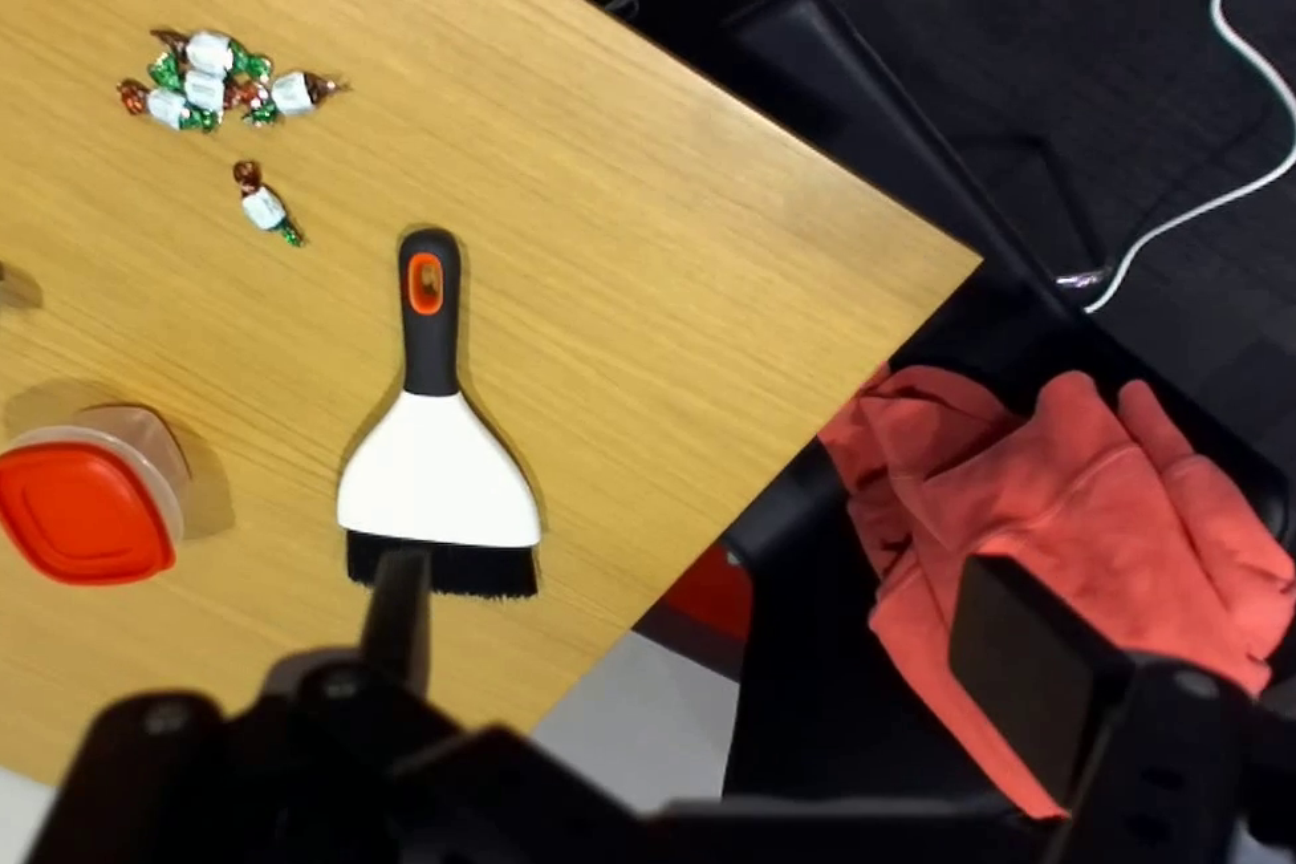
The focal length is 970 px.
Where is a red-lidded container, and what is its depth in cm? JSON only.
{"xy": [89, 479], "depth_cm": 64.0}
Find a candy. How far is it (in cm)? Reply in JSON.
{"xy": [260, 203], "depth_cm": 57.6}
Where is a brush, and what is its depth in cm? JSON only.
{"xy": [437, 495], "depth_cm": 69.4}
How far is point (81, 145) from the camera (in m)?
0.578
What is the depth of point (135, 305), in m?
0.641
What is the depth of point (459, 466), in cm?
67.5
